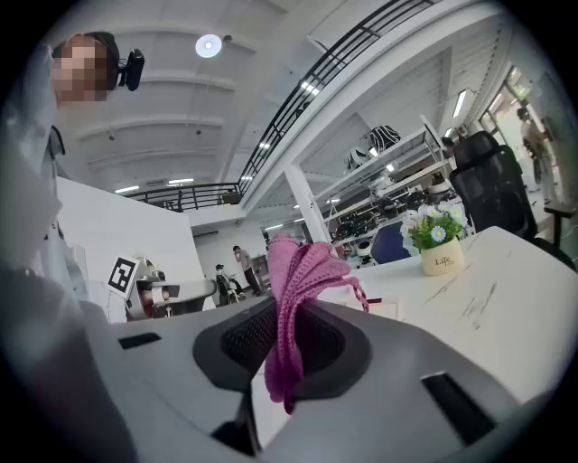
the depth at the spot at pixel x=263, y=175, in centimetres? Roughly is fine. 299 centimetres
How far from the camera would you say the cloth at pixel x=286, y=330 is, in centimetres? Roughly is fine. 8 centimetres
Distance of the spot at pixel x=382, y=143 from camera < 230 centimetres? Yes
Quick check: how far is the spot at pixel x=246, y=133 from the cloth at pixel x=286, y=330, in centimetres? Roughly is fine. 711 centimetres
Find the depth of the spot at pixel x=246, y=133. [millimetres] 5300 millimetres
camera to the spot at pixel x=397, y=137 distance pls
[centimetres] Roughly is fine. 120 centimetres
